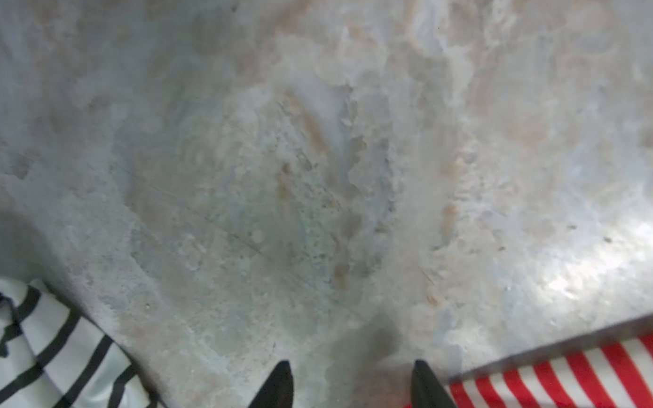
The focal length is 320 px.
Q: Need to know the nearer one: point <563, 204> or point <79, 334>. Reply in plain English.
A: Going with point <563, 204>.
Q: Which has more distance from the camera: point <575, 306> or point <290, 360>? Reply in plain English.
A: I think point <290, 360>.
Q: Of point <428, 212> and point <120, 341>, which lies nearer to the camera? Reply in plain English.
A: It's point <428, 212>.
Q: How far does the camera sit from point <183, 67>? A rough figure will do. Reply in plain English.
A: Around 11 cm.
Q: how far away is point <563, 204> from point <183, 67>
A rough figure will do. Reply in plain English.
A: They're about 12 cm apart.
